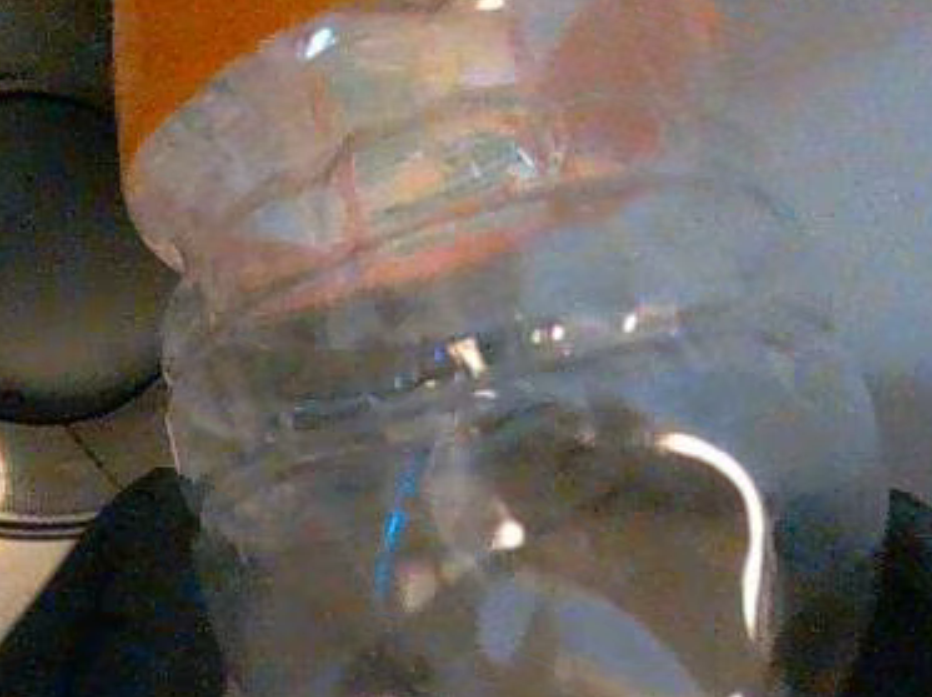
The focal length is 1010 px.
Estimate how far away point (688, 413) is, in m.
0.072
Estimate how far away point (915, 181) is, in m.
0.226
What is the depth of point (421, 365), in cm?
7.2
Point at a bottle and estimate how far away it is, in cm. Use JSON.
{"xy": [525, 445], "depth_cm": 7.2}
